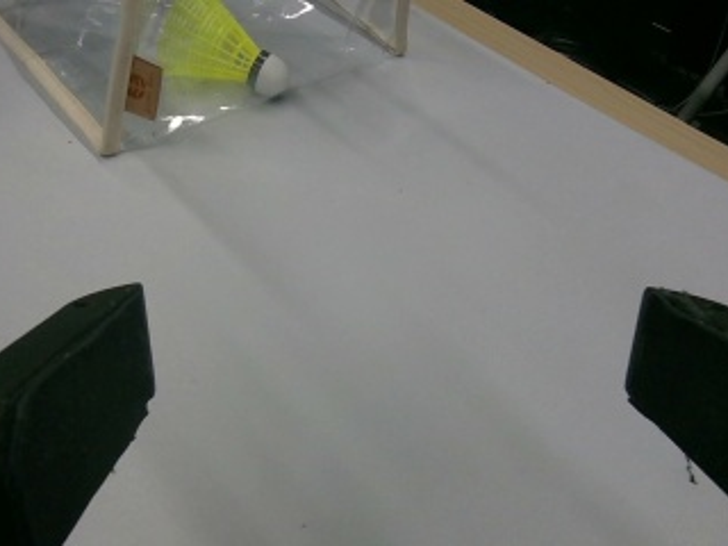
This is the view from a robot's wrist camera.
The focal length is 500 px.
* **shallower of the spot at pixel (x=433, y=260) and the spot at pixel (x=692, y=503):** The spot at pixel (x=692, y=503)
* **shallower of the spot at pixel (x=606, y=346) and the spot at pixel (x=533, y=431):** The spot at pixel (x=533, y=431)
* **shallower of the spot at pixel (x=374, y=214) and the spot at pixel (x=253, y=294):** The spot at pixel (x=253, y=294)
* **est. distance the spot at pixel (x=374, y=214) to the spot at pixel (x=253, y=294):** 9cm
